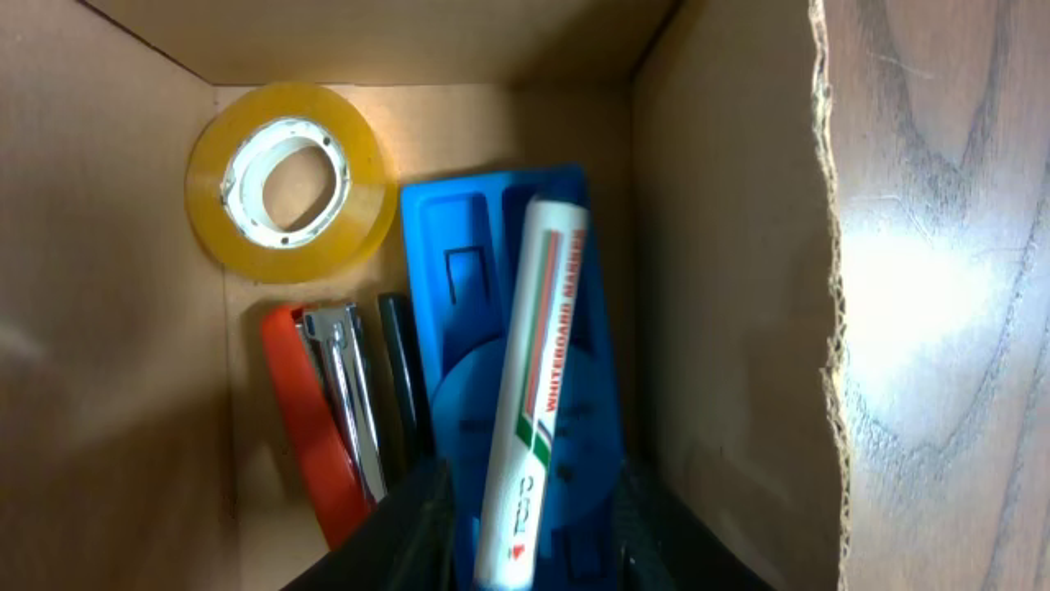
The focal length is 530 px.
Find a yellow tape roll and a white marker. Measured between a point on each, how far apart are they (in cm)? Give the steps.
Yellow tape roll: pixel (292, 115), depth ≈ 14.7 cm
White marker: pixel (555, 220), depth ≈ 12.6 cm
Gap across the image ≈ 7.9 cm
Depth gap = 14.7 - 12.6 = 2.1 cm
Distance = √(gap across the image² + depth gap²) = √(7.9² + 2.1²) = 8.2 cm
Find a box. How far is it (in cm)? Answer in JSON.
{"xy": [653, 91], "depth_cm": 14.2}
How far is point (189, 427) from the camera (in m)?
0.146
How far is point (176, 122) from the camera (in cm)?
14.2
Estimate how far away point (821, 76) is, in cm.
7.2
